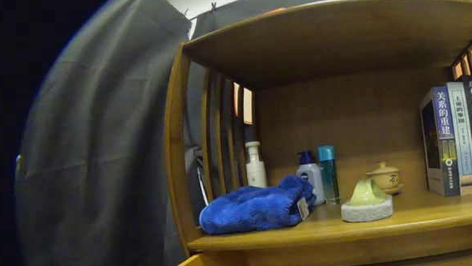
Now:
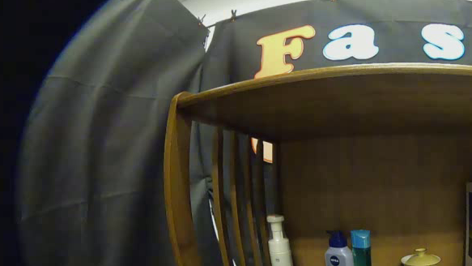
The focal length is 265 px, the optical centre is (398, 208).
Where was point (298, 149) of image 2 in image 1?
[273, 94]
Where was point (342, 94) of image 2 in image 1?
[299, 26]
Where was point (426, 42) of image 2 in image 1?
hidden
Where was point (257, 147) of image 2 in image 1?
[239, 90]
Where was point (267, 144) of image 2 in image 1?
[247, 91]
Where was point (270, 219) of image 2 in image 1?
[248, 144]
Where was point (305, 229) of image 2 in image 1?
[280, 161]
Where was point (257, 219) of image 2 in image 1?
[237, 144]
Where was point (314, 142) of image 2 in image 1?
[286, 86]
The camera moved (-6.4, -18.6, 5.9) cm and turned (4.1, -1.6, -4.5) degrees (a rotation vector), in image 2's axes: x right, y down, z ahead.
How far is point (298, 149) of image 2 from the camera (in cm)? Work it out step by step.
Same point in image 1: (273, 94)
Lens distortion: too large to triangulate
Depth ~ 60.0 cm
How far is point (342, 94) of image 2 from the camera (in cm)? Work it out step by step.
Same point in image 1: (299, 26)
Lens distortion: too large to triangulate
Depth ~ 29.7 cm
